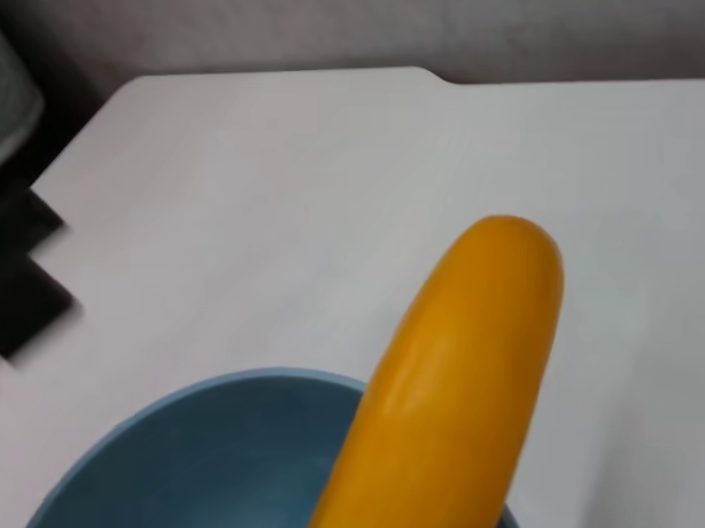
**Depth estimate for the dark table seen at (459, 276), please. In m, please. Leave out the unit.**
not in this picture

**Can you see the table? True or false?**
true

